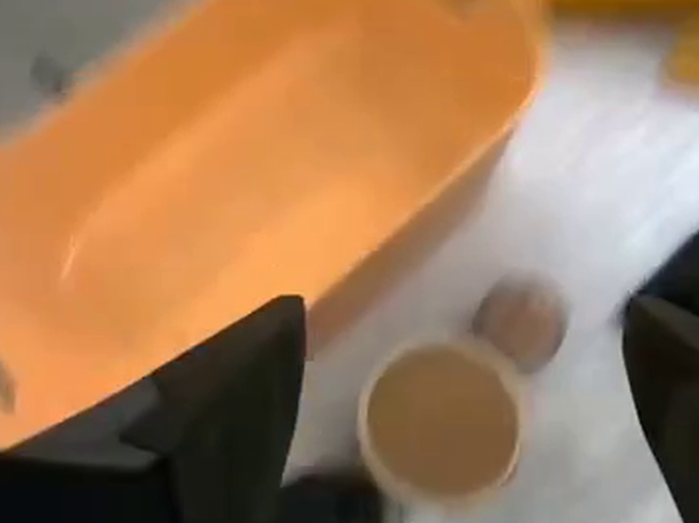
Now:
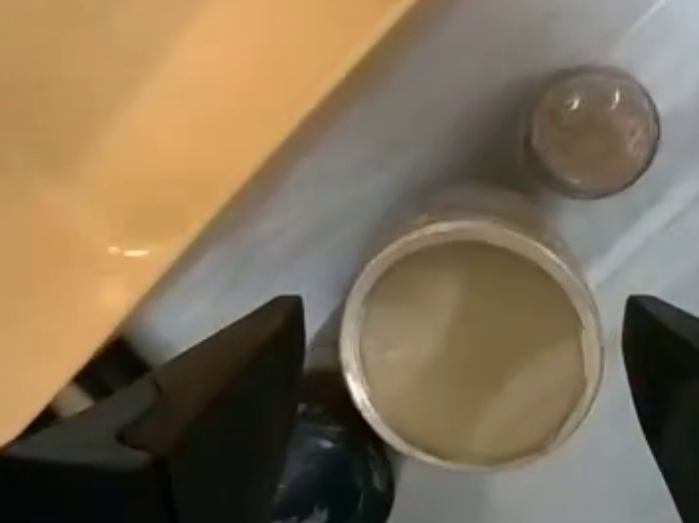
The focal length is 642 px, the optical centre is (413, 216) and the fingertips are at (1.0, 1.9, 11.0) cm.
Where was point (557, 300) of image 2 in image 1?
[500, 395]
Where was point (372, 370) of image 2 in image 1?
[375, 429]
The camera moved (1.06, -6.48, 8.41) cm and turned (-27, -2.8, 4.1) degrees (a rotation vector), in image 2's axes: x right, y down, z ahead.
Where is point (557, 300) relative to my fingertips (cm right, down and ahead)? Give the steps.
Same point in image 1: (500, 395)
Lens distortion: small
Corrected for the turn = (500, 395) rotated by (27, 2.8, -4.1) degrees = (533, 79)
Parallax in y = 79 − 300 = -221 px
Pixels from centre = 79 − 216 = -137 px
Depth = (focal length × move down − pixels from centre × move ahead) ÷ parallax = (642 × (-6.48) − (-137) × 8.41) ÷ (-221) = (-4160.16 − (-1152.17)) ÷ (-221) = -3007.99 ÷ (-221) = 13.6 cm
Right of the camera = (x − centre x) × depth ÷ focal length = (557 − 413) × 13.6 ÷ 642 = 3.1 cm
Down from the camera = (y − centre y) × depth ÷ focal length = (300 − 216) × 13.6 ÷ 642 = 1.8 cm
Offset = (right, down, depth) − fingertips = (3.1, 1.8, 13.6) − (1.0, 1.9, 11.0) = (2.1, -0.1, 2.6) cm
Between the fingers? no
